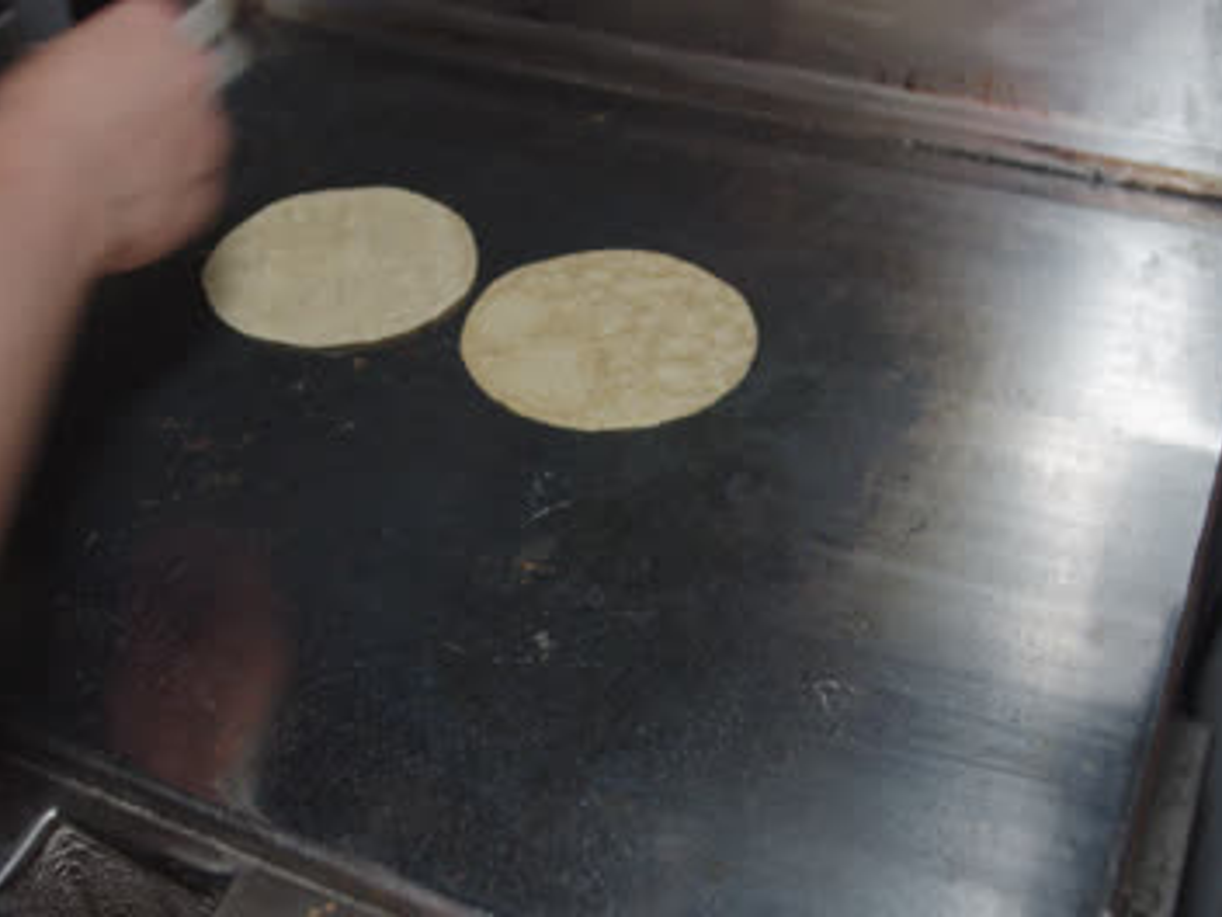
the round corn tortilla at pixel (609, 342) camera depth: 79 cm.
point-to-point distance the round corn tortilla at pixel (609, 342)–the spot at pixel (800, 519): 15 cm.
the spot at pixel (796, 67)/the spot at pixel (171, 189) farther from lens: The spot at pixel (796, 67).
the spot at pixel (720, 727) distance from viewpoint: 63 cm.
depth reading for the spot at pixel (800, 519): 70 cm.
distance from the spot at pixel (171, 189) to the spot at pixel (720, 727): 33 cm.
